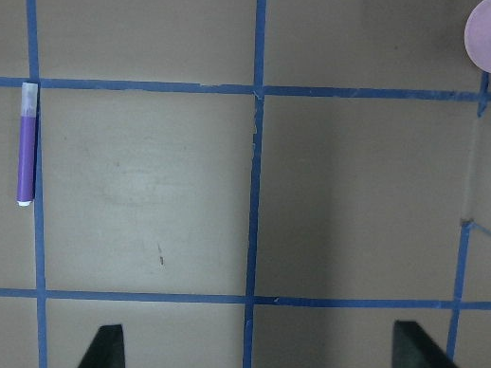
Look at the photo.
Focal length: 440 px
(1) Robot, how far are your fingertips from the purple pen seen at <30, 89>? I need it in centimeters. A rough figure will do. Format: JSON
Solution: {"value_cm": 40}
